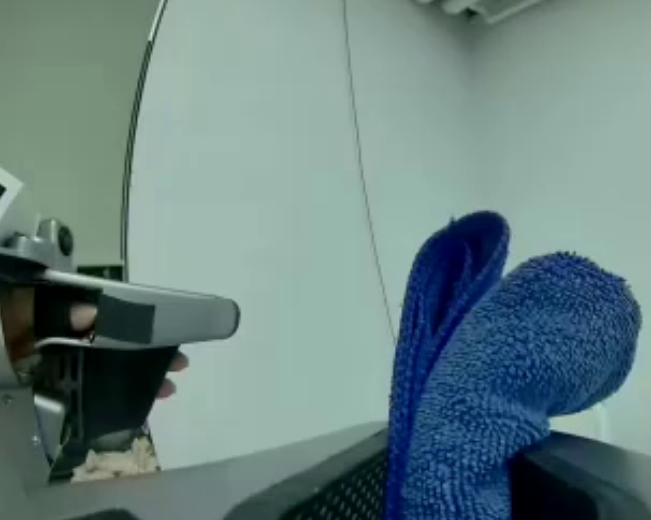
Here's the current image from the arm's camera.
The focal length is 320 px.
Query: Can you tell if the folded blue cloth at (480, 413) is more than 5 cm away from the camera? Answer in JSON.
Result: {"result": true}
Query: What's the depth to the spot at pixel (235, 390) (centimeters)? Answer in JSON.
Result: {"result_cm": 101.4}
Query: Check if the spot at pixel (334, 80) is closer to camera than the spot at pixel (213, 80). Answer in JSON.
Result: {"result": false}
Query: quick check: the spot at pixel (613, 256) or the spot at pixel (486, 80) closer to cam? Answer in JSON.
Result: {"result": "spot at pixel (613, 256)"}
